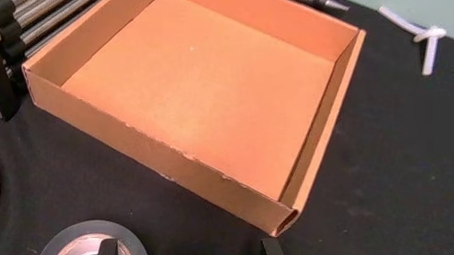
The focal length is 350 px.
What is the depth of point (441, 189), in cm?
26.3
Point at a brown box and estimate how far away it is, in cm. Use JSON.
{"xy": [214, 80], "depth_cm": 30.0}
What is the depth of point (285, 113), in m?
0.29
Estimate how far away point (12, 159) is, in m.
0.24
